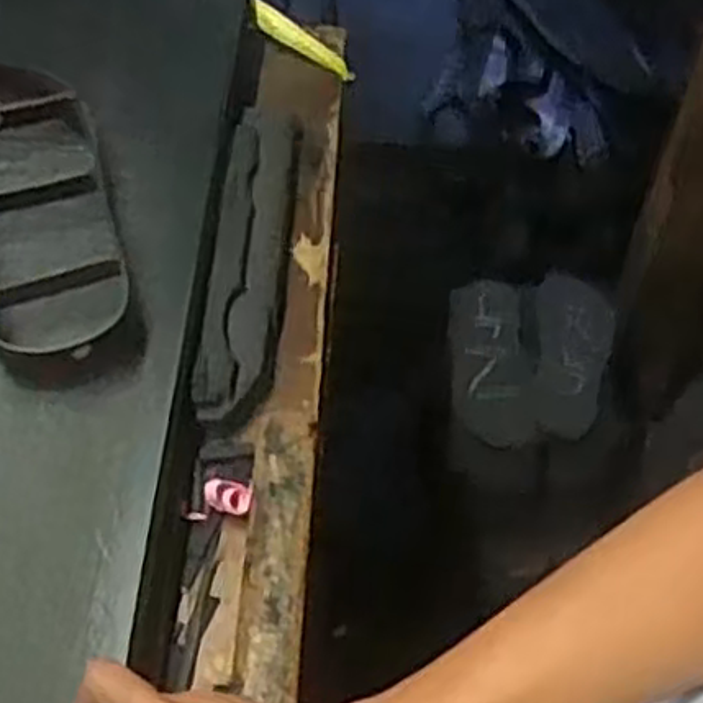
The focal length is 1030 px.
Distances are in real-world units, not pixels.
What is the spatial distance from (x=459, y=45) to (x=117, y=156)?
1.398 meters

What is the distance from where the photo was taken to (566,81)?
78.57 inches

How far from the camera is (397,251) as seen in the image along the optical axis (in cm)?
196.1

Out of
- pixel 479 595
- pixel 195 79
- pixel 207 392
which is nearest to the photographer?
pixel 207 392

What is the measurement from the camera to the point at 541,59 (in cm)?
207.4

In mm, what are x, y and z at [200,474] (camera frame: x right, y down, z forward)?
(-93, 76, 635)

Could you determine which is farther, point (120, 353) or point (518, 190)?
point (518, 190)

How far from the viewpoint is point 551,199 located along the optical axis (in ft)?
6.538

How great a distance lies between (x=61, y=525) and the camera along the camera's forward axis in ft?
1.857

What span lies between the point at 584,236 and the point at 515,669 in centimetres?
171.3

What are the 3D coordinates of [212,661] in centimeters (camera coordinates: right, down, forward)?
(-7.9, 17.6, 57.9)

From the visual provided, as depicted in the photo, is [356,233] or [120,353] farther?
[356,233]

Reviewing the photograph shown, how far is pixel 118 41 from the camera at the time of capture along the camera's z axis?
75.2cm

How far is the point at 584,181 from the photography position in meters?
1.996

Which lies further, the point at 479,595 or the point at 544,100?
the point at 544,100

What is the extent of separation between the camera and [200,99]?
75.7 cm

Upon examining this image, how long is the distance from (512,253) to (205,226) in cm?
138.8

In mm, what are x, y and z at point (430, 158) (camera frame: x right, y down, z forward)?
(144, -353, 1902)

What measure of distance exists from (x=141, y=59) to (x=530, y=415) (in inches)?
26.49

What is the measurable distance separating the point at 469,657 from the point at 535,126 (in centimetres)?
158.1

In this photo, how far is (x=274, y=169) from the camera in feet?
2.555

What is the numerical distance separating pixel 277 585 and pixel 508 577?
977 mm

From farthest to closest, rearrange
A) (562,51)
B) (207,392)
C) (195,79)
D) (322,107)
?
(562,51) > (322,107) > (195,79) > (207,392)
